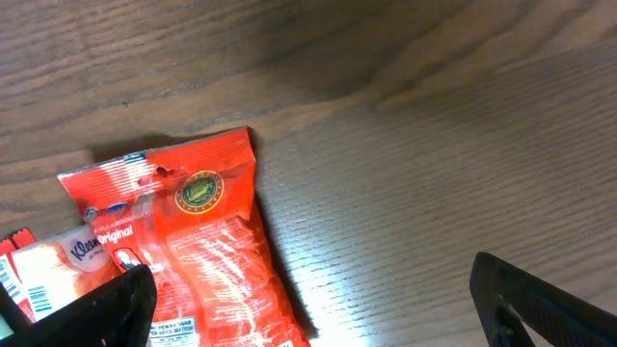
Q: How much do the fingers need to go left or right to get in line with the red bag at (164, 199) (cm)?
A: Probably 8.2 cm to the left.
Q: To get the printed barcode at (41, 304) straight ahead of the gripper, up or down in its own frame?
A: Go down.
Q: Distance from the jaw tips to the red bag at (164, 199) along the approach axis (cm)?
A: About 8.6 cm.
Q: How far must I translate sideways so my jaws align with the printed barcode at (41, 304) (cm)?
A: My estimate is 13.7 cm to the left.
